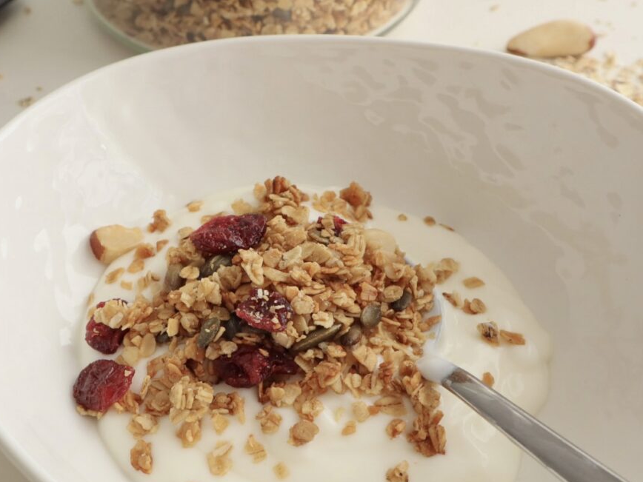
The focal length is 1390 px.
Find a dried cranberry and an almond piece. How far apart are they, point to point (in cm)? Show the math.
Dried cranberry: pixel (253, 365), depth ≈ 27.9 cm
Almond piece: pixel (553, 40), depth ≈ 39.7 cm
Offset across the image ≈ 11.5 cm
Depth offset = 39.7 - 27.9 = 11.8 cm
Straight-line distance = √(offset across the image² + depth offset²) = √(11.5² + 11.8²) = 16.5 cm
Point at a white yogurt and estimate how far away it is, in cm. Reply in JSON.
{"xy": [370, 437], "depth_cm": 27.3}
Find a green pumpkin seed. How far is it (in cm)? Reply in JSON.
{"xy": [316, 337], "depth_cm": 28.2}
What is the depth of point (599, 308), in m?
0.295
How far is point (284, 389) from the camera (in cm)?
28.0
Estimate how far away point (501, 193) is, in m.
0.323
